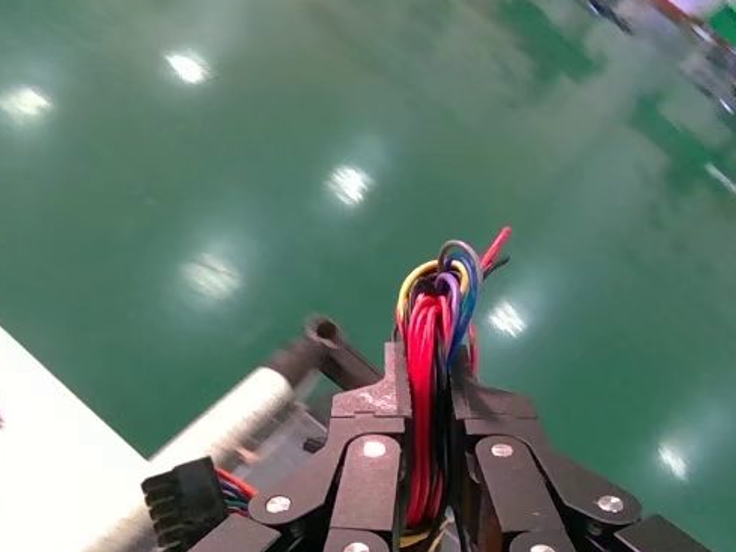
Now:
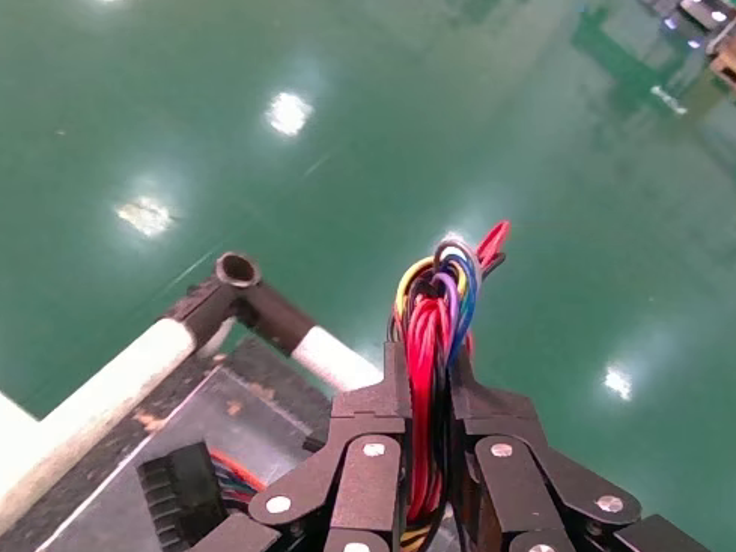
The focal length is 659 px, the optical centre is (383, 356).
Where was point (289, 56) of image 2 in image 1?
[354, 134]
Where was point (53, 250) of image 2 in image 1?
[138, 307]
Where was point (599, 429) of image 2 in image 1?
[652, 502]
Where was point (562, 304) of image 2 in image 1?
[615, 376]
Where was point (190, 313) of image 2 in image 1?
[287, 365]
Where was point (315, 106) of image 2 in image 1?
[378, 181]
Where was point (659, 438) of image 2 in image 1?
[715, 515]
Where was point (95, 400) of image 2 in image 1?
[211, 432]
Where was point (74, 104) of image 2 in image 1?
[164, 177]
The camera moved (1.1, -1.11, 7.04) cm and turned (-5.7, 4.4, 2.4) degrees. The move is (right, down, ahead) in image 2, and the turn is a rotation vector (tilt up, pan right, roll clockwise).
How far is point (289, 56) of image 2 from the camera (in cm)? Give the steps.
In image 1: (354, 134)
Lens distortion: small
Corrected for the turn = (354, 134) rotated by (5.7, -4.4, -2.4) degrees = (290, 59)
Parallax in y = 59 - 56 = 3 px, too small to triangulate
Depth ≈ 226.1 cm
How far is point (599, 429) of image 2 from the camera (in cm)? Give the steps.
In image 1: (652, 502)
Lens distortion: small
Corrected for the turn = (652, 502) rotated by (5.7, -4.4, -2.4) degrees = (595, 422)
Parallax in y = 422 - 429 = -7 px, too small to triangulate
Depth ≈ 200.5 cm
